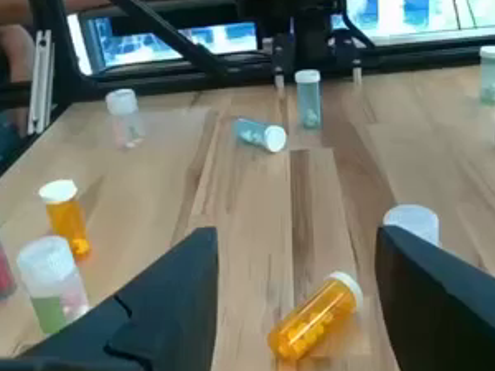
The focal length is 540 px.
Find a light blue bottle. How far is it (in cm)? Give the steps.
Position in the image: (307, 78)
Endpoints: (308, 70), (308, 127)
Apparent size = 127 - 70 = 57 px
Real size ≈ 6.5 cm
Depth = focal length * real size / apparent size = 540 * 6.5 / 57 = 61.6 cm
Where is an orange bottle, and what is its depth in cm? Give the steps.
Position in the image: (319, 317)
Endpoints: (278, 355), (355, 280)
Apparent size = sqrt((355 - 278)^2 + (355 - 280)^2) = 107 px
Real size ≈ 6.6 cm
Depth = focal length * real size / apparent size = 540 * 6.6 / 107 = 33.3 cm
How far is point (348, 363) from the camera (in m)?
0.302
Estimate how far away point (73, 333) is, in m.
0.064
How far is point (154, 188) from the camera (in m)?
0.518
